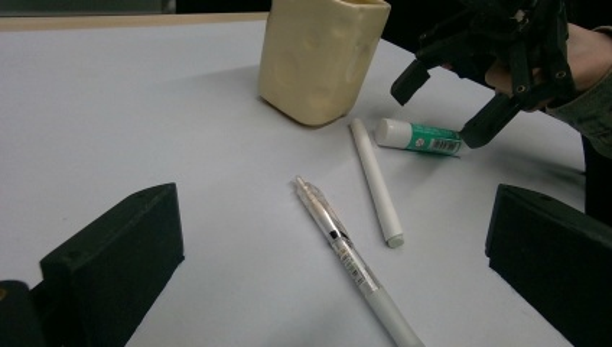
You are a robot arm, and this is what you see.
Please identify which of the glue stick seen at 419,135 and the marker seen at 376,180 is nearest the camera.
the marker
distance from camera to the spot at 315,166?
25.5 cm
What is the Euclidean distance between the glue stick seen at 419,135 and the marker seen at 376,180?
8.6 cm
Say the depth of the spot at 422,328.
17.2 cm
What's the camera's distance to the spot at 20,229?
15.8 cm
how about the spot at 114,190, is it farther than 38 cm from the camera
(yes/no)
no
